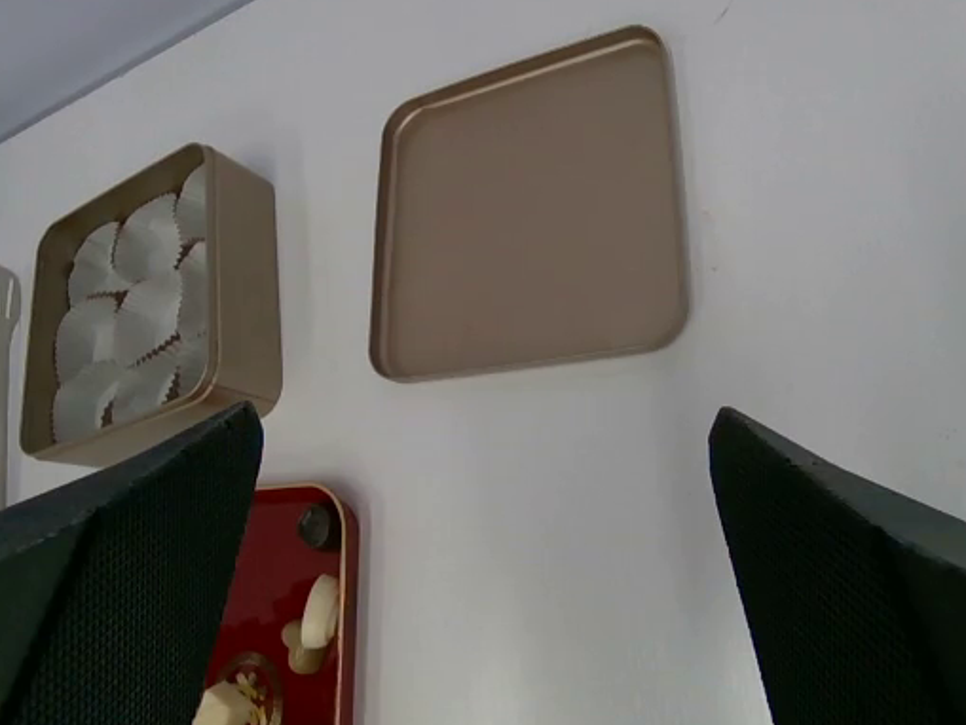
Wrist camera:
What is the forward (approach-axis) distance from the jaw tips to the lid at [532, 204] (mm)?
251
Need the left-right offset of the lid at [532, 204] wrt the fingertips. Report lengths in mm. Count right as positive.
22
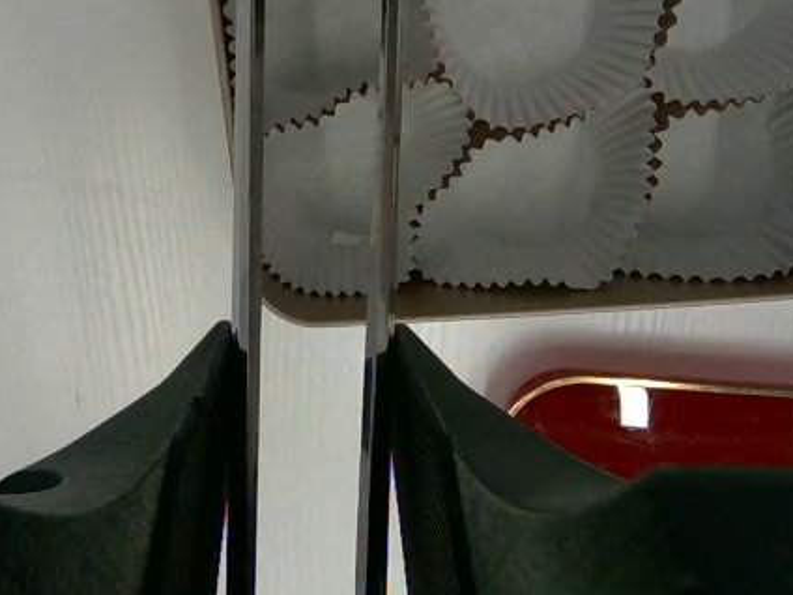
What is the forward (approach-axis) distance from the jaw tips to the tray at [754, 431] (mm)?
47
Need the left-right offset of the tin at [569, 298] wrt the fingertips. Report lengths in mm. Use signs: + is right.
78
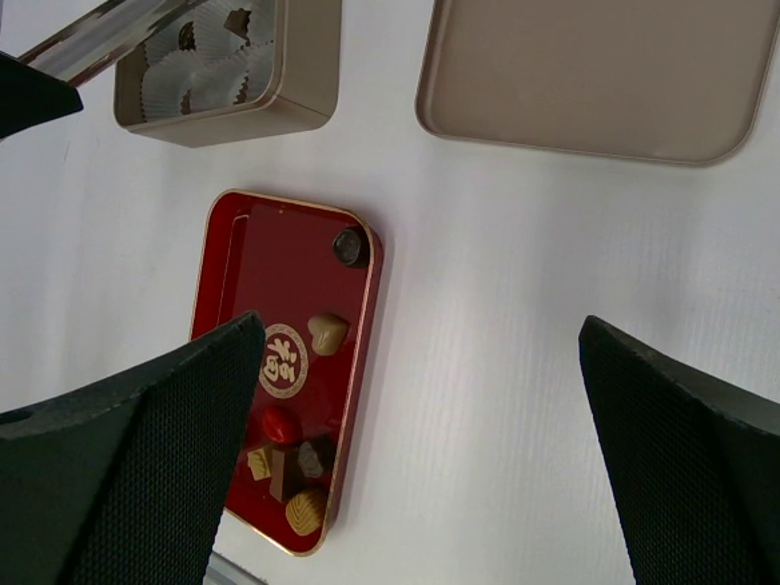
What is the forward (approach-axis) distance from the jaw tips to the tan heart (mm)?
109
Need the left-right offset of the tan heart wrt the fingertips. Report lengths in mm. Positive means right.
-66
